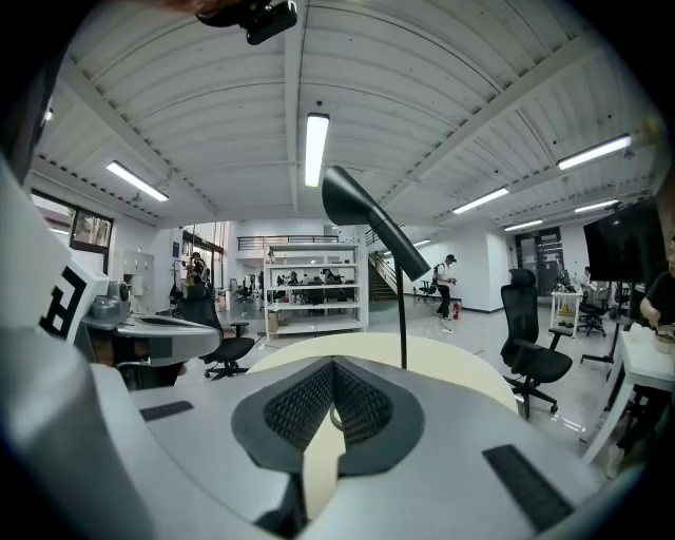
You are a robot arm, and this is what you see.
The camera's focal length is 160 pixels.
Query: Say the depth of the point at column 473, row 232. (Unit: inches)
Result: 155.8 in
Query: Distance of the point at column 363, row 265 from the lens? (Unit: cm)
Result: 364.5 cm
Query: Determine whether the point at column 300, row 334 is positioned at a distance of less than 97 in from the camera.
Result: no
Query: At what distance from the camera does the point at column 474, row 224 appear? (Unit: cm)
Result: 389.2 cm
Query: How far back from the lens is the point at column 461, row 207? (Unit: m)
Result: 2.609 m
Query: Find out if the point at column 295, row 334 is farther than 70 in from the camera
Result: yes
